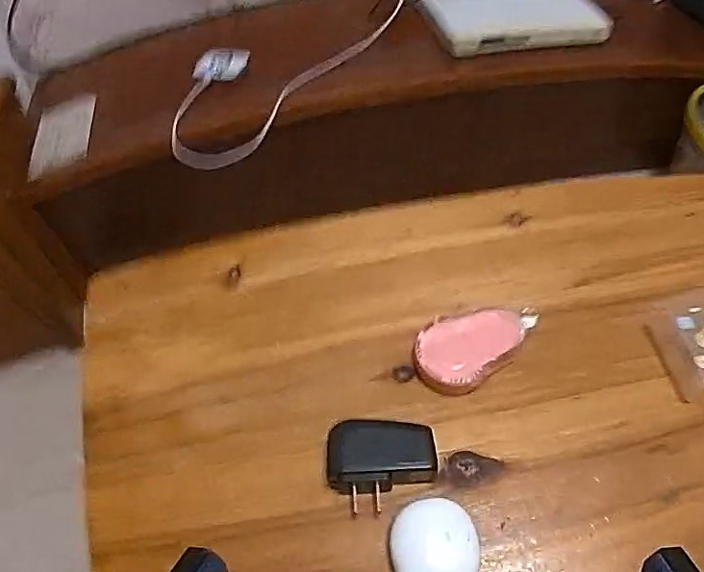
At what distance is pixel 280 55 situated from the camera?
103.8cm

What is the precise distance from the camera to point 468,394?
1.103ft

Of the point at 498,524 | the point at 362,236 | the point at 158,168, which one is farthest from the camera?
the point at 158,168

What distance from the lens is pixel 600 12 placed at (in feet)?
3.304

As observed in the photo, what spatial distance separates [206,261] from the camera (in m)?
0.407

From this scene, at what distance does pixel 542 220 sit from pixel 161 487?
309mm

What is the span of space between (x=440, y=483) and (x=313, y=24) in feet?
3.329

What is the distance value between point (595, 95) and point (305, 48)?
55.4cm

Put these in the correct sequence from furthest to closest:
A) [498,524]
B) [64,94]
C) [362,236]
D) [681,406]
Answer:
[64,94], [362,236], [681,406], [498,524]

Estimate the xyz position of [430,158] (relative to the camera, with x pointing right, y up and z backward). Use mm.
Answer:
(146, 252, -1131)

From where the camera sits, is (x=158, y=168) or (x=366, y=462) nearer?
(x=366, y=462)

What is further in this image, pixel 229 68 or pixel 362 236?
pixel 229 68

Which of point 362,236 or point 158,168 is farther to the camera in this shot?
point 158,168

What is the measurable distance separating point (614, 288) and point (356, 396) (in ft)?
0.613

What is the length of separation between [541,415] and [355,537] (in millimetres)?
129

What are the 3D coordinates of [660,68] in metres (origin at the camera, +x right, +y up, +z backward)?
(0.573, 0.451, -0.988)

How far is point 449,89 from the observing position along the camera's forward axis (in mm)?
977

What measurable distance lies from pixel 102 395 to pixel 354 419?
0.548 feet

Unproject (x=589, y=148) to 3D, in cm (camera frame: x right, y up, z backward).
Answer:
(49.7, 31.3, -118.5)

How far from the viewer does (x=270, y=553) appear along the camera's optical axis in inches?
11.56

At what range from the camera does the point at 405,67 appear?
98.5cm

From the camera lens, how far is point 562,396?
0.330m

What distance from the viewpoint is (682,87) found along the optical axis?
1.040 m
